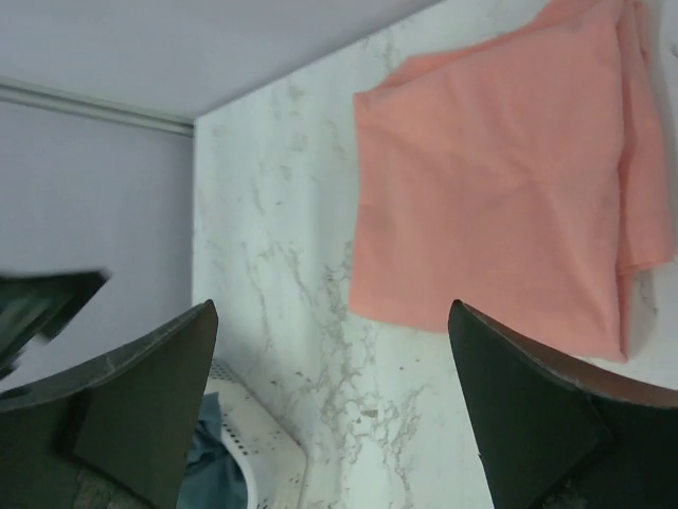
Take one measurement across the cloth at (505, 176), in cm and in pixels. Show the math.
Actual size ≈ 23.7 cm
Edge pixels: (360, 173), (666, 181)
Apparent size = √((666 − 360)² + (181 − 173)²) = 306 px
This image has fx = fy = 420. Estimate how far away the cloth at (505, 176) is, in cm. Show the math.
Distance = focal length × actual size ÷ apparent size = 420 × 23.7 ÷ 306 = 32.5 cm
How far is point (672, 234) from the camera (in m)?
0.243
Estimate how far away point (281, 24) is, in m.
0.430
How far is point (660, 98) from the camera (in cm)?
25.7
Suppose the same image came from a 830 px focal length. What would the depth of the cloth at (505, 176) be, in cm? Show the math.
Distance = focal length × actual size ÷ apparent size = 830 × 23.7 ÷ 306 = 64.3 cm
